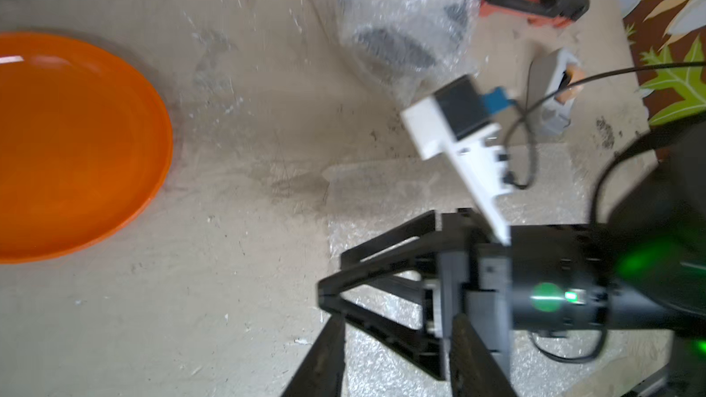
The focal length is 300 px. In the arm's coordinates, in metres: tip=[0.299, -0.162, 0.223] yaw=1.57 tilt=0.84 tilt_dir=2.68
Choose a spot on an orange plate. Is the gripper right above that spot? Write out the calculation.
Orange plate: pixel (61, 146)
Going straight down, the gripper lands at: (333, 297)
Offset right in the picture ≈ -0.176 m
Offset up in the picture ≈ 0.093 m
Picture right, in the arm's axes = (cos(yaw), sin(yaw)) = (cos(1.57), sin(1.57)) = (0.001, 1.000)
Picture up, in the arm's axes = (-sin(yaw), cos(yaw)) = (-1.000, 0.001)
Move = offset right × picture right + offset up × picture up = -0.176 × (0.001, 1.000) + 0.093 × (-1.000, 0.001) = (-0.093, -0.176) m
New position = tip + move = (0.299, -0.162) + (-0.093, -0.176) = (0.206, -0.338) m
Distance to move = √((-0.093)² + (-0.176)²) = 0.199 m
Lined up (within 0.02 m)? 0.199 ≥ 0.02, so no
